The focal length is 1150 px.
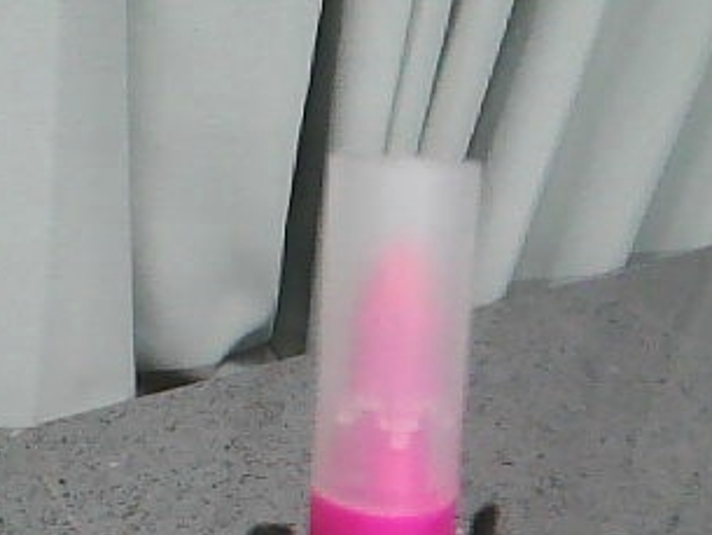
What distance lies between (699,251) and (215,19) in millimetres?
445

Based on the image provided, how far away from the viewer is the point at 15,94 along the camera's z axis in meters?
0.39

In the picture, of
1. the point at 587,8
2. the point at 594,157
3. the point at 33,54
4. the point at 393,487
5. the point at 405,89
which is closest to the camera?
the point at 393,487

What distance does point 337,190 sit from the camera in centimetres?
11.0

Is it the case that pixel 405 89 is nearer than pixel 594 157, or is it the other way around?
pixel 405 89

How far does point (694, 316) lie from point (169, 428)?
0.36 meters

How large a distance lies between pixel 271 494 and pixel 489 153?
0.791 feet

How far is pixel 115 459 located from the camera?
48.2 cm

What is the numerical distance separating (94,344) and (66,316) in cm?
2.3

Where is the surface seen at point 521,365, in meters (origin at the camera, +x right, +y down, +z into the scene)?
(0.089, 0.053, 0.615)

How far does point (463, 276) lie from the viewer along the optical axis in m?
0.11

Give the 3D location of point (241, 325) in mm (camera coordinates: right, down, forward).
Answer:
(-56, 29, 568)

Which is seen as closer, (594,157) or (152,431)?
(152,431)

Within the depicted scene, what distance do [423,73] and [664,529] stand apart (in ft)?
0.78

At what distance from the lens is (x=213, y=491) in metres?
0.48

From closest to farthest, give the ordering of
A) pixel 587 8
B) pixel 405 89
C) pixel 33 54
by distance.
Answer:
pixel 33 54 → pixel 405 89 → pixel 587 8

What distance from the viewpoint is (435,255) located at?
107 millimetres

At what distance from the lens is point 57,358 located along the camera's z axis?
18.09 inches

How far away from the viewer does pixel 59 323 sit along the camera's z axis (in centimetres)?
44.9

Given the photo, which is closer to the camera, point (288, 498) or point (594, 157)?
point (288, 498)

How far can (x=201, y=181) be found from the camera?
19.92 inches

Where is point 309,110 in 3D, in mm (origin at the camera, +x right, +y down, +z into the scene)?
(-22, -72, 535)

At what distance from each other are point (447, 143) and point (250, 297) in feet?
0.43
